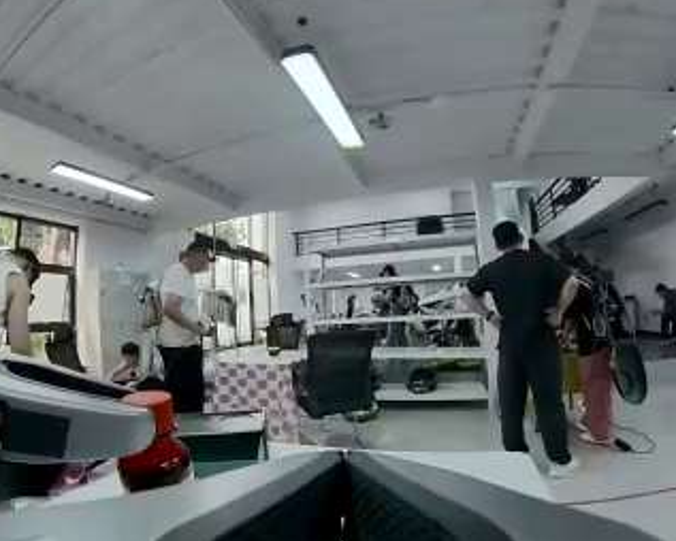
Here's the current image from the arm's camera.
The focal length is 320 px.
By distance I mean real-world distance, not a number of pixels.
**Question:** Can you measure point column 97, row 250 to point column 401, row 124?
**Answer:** About 477 cm.

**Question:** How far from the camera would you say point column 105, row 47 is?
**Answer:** About 172 cm.

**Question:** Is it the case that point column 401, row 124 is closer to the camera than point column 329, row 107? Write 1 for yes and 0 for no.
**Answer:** 0

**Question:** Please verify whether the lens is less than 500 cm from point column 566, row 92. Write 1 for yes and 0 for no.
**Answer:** 1

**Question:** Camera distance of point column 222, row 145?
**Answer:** About 330 cm.

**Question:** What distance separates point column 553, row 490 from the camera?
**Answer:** About 141 cm.

